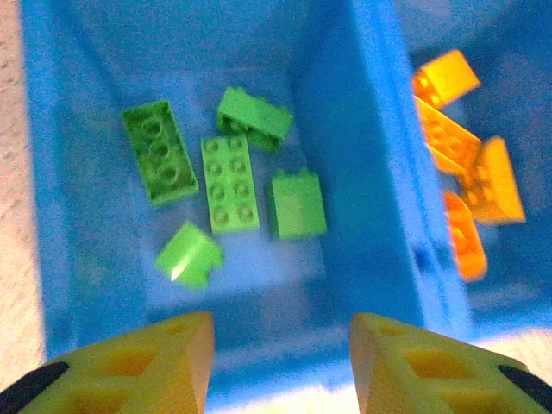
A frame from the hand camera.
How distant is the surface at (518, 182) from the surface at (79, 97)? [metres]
0.293 metres
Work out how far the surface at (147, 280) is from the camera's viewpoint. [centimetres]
22.1 centimetres
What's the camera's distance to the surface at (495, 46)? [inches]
10.0 inches
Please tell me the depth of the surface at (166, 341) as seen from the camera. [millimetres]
72 millimetres
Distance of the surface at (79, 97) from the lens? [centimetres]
15.2 centimetres
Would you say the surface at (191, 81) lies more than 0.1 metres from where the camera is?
Yes
